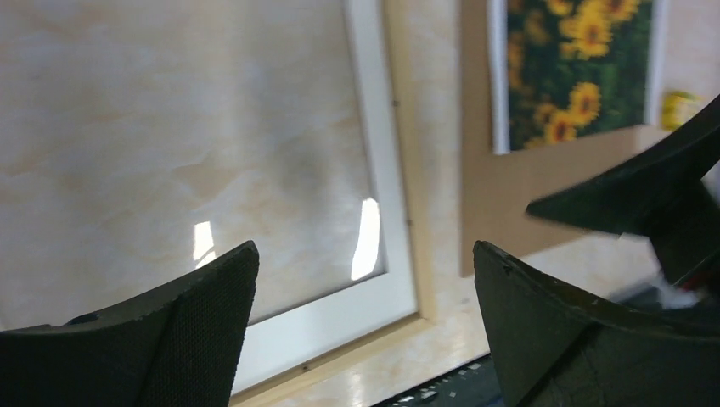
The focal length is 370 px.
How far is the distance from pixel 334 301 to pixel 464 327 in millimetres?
164

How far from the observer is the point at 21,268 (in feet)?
0.700

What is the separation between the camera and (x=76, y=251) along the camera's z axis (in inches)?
8.83

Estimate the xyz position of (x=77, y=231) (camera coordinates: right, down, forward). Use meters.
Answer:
(-0.177, 0.017, 0.222)

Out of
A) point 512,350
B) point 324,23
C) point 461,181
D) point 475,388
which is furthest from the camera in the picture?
point 475,388

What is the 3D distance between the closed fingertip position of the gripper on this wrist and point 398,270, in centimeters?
19.7

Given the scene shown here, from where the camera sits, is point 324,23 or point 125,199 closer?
point 125,199

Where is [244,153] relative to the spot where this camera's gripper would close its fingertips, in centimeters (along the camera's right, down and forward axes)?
(-8.6, -5.5, 11.1)

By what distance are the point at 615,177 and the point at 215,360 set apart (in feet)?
0.727

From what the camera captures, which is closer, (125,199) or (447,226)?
(125,199)

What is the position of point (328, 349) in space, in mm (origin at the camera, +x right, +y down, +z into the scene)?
(-33, 128, 321)

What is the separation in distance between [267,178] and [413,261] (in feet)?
0.518

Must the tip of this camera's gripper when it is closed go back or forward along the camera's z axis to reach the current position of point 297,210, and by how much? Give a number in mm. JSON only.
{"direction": "forward", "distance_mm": 137}

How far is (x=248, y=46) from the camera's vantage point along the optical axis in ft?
0.815

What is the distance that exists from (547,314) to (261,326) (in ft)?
0.811

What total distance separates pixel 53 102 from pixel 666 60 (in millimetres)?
659

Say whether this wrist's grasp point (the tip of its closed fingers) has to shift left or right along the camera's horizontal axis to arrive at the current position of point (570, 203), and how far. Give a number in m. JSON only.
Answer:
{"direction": "right", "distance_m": 0.126}

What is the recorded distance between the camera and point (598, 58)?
417 mm

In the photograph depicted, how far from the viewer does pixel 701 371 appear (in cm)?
5.1

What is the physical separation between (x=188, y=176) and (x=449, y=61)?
0.236 metres

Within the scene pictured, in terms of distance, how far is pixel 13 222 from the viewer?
0.208 m

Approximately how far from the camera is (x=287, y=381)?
300 mm

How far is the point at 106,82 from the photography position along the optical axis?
0.216 m

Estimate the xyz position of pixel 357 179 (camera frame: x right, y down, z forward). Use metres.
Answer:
(-0.007, -0.020, 0.305)

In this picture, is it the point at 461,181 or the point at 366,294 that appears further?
the point at 461,181

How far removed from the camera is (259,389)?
0.293 m

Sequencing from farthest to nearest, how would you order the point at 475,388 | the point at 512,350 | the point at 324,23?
the point at 475,388
the point at 324,23
the point at 512,350
